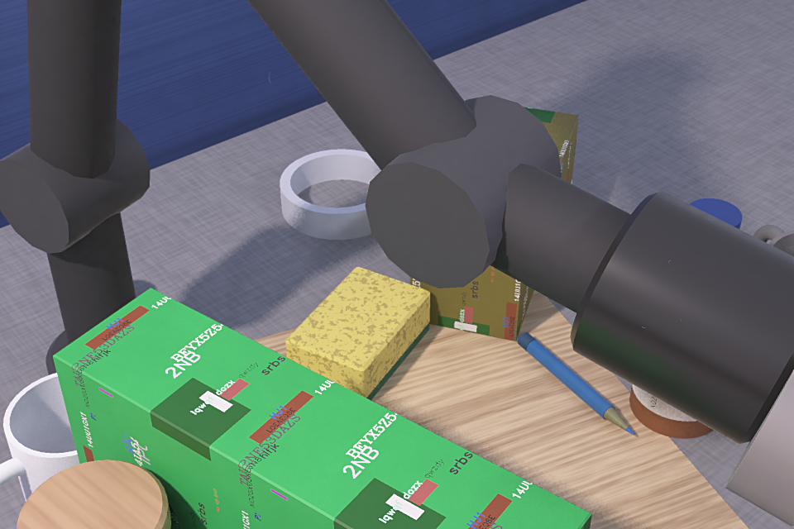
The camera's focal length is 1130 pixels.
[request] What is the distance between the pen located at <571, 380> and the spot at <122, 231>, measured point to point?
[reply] Just about 29.3 cm.
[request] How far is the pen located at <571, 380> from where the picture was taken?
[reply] It's 72.1 cm away.
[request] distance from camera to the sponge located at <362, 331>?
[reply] Maybe 72.1 cm.
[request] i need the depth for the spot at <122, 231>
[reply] It's 66.1 cm away.
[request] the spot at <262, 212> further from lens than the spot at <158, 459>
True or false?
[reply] True.
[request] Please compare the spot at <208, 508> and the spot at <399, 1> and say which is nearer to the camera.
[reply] Closer: the spot at <208, 508>
